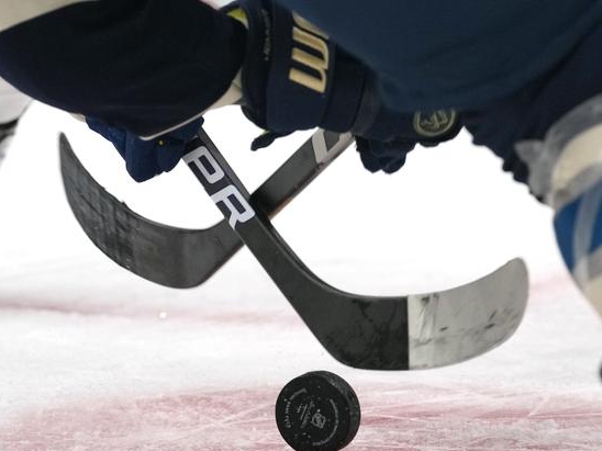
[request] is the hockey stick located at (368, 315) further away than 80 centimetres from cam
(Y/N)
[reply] Y
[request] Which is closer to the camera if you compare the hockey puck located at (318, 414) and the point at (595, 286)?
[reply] The point at (595, 286) sits closer.
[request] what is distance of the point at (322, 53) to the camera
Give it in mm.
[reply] Estimated at 1827 millimetres.
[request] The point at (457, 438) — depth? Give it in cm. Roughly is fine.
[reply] About 197 centimetres.
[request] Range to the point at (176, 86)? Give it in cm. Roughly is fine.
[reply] About 181 centimetres from the camera.
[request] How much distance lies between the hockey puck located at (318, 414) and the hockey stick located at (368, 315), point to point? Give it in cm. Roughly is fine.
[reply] roughly 10 centimetres
